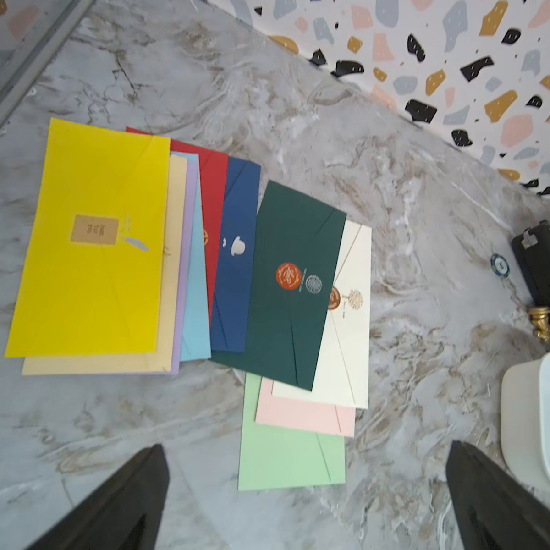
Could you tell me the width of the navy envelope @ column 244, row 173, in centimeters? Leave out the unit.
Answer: 3.7
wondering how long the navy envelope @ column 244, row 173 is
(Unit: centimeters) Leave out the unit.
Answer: 21.9
